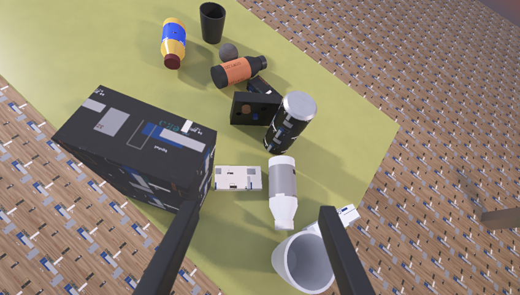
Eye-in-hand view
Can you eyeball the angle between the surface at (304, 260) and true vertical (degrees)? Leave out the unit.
9

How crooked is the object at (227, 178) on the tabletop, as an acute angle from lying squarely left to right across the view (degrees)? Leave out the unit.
4

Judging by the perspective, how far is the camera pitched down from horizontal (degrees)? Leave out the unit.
61

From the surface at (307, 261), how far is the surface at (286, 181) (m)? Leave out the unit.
0.120

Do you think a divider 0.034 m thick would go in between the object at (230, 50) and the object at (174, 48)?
yes

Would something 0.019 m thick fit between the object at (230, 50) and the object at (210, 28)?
yes

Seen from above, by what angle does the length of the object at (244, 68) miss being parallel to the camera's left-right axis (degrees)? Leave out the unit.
35

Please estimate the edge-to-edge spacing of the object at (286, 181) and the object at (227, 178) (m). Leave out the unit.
0.011

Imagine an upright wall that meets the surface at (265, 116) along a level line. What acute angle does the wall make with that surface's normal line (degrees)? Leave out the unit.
90

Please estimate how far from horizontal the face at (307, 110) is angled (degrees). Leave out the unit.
0

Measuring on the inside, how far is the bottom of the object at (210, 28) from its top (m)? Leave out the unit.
0.062

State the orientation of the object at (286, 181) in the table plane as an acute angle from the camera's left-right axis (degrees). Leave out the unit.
90

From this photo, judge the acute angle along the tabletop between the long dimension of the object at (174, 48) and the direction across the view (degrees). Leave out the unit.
84

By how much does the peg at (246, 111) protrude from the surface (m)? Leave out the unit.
0.008

